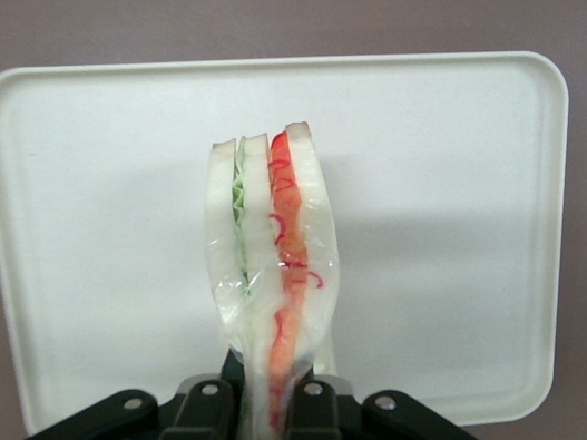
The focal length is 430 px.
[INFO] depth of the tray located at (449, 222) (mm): 303
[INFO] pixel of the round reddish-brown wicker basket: not in frame
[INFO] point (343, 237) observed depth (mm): 302
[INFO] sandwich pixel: (270, 291)
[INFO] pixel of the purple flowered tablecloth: purple flowered tablecloth not found
